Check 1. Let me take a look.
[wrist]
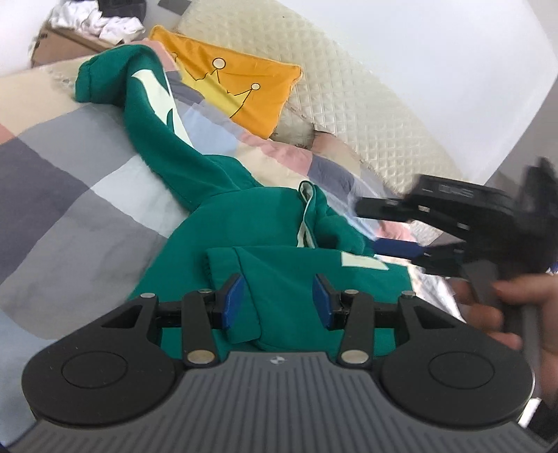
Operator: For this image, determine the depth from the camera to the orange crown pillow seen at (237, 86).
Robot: 829 mm
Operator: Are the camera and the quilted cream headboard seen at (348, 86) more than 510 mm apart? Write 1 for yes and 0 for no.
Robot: 1
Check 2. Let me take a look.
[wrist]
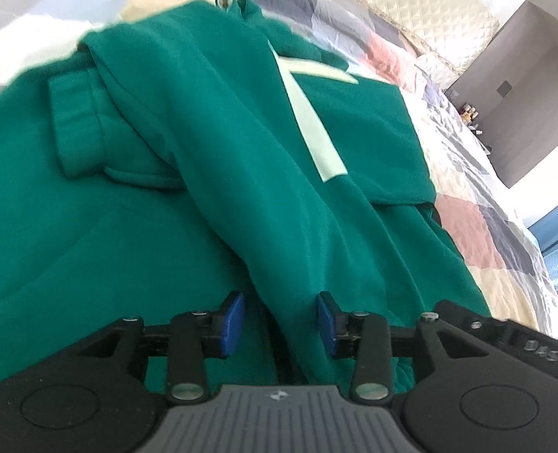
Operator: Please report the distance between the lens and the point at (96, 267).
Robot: 160 mm
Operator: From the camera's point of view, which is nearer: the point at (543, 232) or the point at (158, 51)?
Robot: the point at (158, 51)
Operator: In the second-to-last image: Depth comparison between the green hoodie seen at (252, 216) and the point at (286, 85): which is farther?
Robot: the point at (286, 85)
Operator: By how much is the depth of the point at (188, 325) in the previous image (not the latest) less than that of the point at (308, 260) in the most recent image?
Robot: 94 mm
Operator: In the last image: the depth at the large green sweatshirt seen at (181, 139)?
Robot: 189 mm
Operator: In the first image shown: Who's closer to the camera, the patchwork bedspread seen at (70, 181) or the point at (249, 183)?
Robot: the patchwork bedspread seen at (70, 181)
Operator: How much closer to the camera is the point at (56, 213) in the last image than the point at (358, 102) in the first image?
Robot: 875 mm
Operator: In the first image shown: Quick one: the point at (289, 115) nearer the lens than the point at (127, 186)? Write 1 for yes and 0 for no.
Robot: 0
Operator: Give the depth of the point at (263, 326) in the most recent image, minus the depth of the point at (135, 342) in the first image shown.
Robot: 126 mm
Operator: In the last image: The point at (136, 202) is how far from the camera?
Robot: 198 mm
